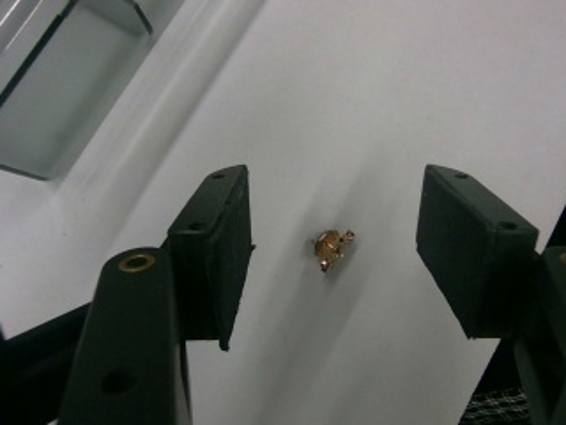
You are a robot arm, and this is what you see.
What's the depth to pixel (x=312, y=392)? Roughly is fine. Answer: That's 13 cm.
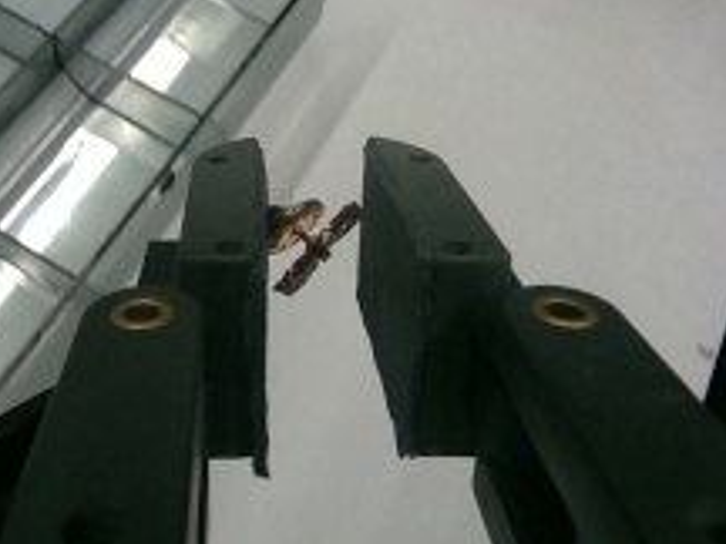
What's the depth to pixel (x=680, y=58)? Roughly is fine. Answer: That's 28 cm.
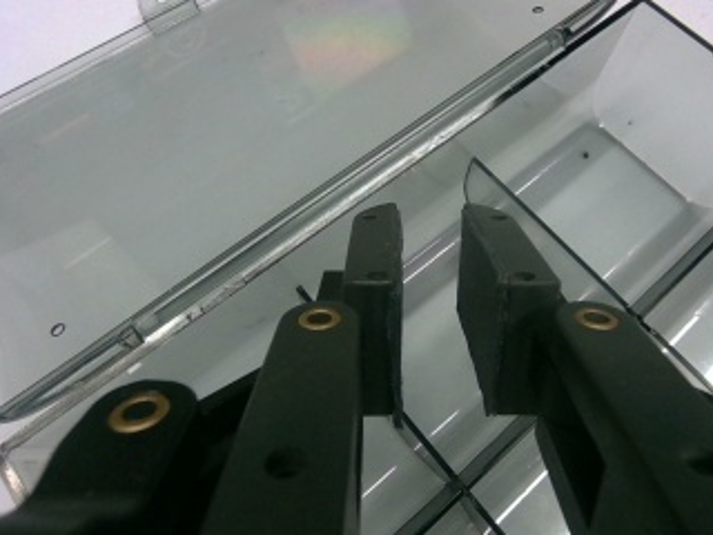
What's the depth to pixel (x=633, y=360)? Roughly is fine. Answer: That's 6 cm.
